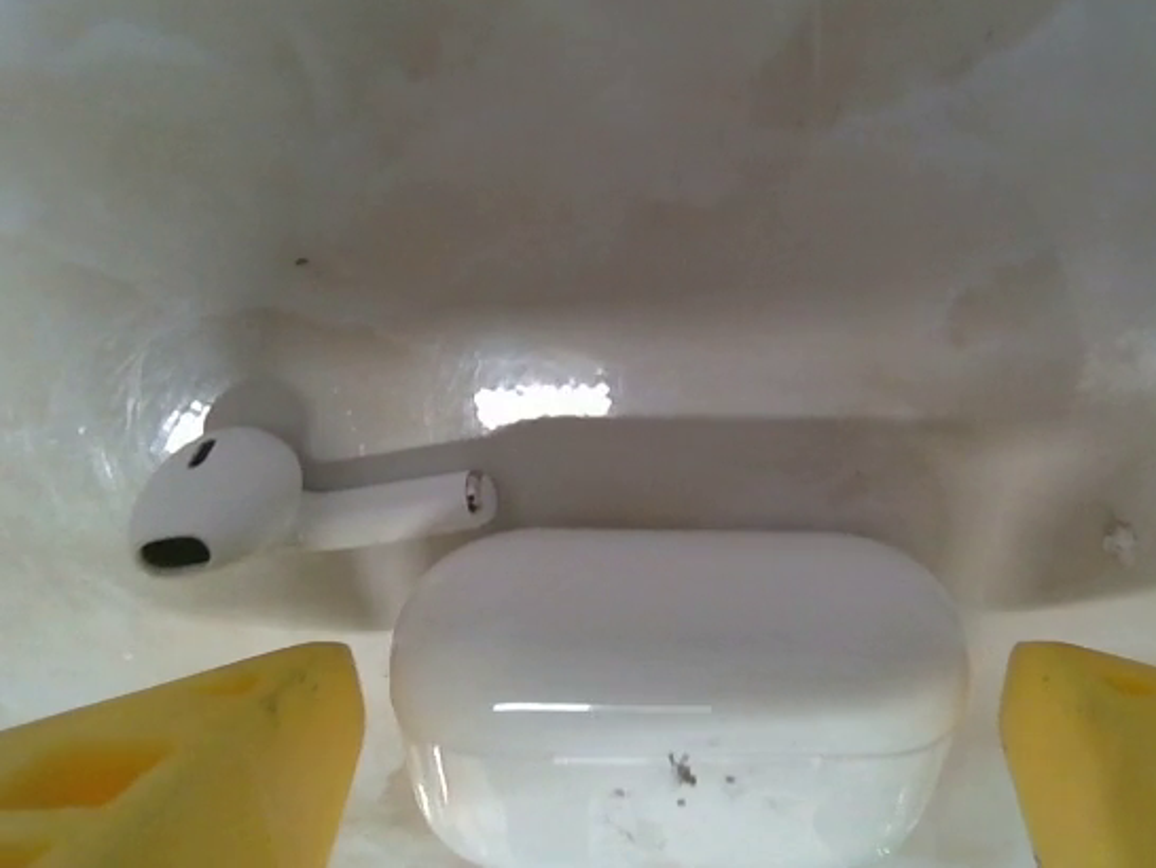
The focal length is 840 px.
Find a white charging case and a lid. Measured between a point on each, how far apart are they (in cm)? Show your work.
White charging case: at (619, 697), depth ≈ 7.7 cm
Lid: at (589, 644), depth ≈ 7.8 cm
Offset in the image plane ≈ 0.5 cm
Depth offset = 7.8 − 7.7 = 0.1 cm
Straight-line distance = √(offset in the image plane² + depth offset²) = √(0.5² + 0.1²) = 0.5 cm
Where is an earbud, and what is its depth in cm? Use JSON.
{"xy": [223, 502], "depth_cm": 7.7}
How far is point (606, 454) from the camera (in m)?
0.088
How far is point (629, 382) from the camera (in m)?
0.084
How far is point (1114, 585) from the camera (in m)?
0.100
